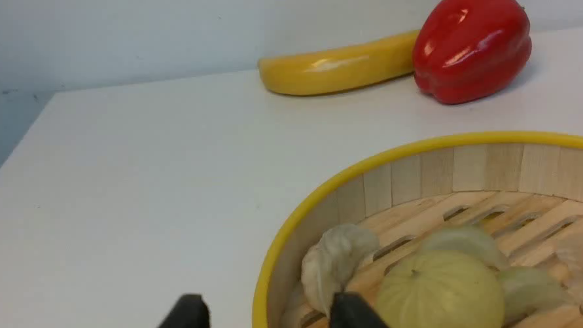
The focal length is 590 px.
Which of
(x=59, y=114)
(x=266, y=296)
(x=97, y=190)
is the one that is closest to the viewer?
(x=266, y=296)

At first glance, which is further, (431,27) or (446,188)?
(431,27)

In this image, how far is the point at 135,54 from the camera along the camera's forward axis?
22.65 inches

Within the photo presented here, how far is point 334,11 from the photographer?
54.3cm

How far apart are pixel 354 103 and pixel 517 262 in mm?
218

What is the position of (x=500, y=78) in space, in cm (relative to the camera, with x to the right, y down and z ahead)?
(15.4, -6.3, 45.2)

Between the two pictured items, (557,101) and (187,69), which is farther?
(187,69)

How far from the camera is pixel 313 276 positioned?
28.1 cm

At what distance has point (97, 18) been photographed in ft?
1.821

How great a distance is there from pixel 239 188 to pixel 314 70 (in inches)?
5.21

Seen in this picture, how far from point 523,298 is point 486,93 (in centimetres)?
22.0

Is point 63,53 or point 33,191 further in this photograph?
point 63,53

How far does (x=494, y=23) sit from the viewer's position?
0.432m

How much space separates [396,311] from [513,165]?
0.143 metres

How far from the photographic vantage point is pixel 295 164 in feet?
1.407

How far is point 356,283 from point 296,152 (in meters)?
0.160

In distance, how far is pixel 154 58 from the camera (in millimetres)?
577

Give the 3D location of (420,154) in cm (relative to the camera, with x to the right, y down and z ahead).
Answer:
(7.1, -0.5, 33.1)

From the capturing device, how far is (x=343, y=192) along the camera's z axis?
319mm

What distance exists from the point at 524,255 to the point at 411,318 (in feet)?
0.335

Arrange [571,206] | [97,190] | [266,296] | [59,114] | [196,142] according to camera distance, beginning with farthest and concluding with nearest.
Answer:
1. [59,114]
2. [196,142]
3. [97,190]
4. [571,206]
5. [266,296]

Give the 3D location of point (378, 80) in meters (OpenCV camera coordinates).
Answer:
(0.072, -0.069, 0.502)

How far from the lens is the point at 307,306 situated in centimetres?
29.1
